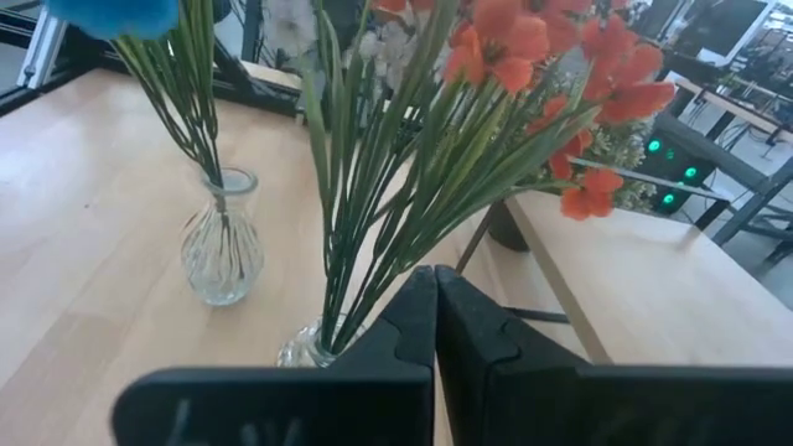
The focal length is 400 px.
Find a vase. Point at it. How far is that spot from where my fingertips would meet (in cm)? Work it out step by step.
Where the fingertips would meet: pixel (434, 289), depth ≈ 10.9 cm
Vase: pixel (221, 249), depth ≈ 30.1 cm
Forward = object depth − fingertip depth = 30.1 − 10.9 = 19.2 cm
Right of the fingertips ≈ -14.1 cm
Down from the fingertips ≈ 0.3 cm
Distance = √(forward² + right² + down²) = √(19.2² + (-14.1)² + 0.3²) = 23.8 cm
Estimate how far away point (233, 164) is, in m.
0.481
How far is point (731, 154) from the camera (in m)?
2.942
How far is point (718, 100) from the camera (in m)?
3.016
